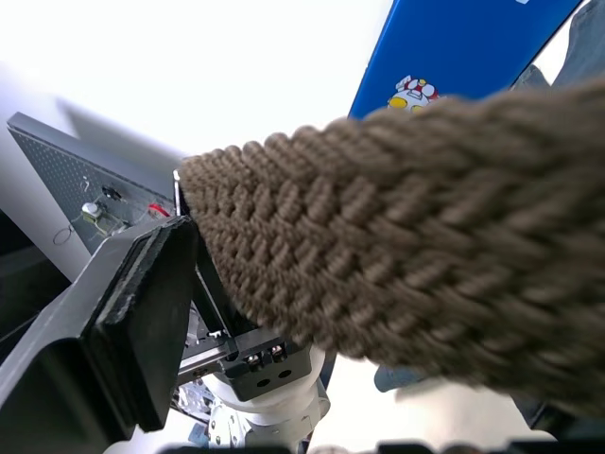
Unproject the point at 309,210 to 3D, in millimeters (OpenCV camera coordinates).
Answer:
(1, -2, 64)

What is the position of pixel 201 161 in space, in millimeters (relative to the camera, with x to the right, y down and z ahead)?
(-23, -14, 84)

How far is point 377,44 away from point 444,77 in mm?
107

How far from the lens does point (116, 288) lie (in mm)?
65

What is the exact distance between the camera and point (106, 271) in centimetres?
6.9

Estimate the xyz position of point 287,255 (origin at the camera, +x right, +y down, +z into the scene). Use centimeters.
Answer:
(-0.3, 0.6, 6.8)

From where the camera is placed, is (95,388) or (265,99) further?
(265,99)

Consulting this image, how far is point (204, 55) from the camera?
0.84 m

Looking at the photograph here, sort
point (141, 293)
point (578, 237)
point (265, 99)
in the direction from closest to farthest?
point (578, 237)
point (141, 293)
point (265, 99)

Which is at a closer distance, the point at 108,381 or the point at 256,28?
the point at 108,381

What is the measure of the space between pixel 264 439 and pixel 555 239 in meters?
0.20

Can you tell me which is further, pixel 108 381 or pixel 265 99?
pixel 265 99

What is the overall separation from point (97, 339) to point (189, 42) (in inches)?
35.61

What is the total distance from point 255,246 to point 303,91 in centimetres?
80.0

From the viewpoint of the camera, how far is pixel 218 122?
0.99 metres

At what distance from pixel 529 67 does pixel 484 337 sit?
0.56 metres

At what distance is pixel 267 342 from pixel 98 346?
0.08 meters

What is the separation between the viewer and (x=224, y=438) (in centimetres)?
22.9

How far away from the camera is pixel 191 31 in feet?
2.64

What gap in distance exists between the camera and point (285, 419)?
0.625 feet

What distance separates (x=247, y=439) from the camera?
0.21 meters

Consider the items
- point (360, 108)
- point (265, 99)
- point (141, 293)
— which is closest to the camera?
point (141, 293)

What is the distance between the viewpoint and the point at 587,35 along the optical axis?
369mm
